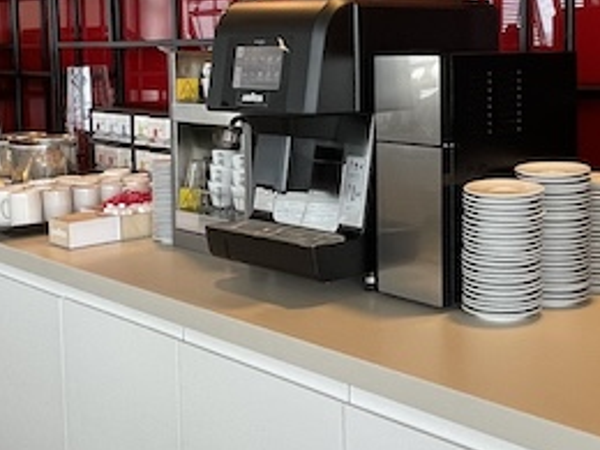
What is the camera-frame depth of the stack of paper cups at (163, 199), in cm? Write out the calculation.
Edges: (161, 155), (164, 244)
Real size parallel to the image plane ~ 20.5 cm
Apparent size = sqrt((164 - 161)**2 + (244 - 155)**2) = 89 px
Focal length ~ 990 px
Depth = focal length * real size / apparent size = 990 * 20.5 / 89 = 228.0 cm
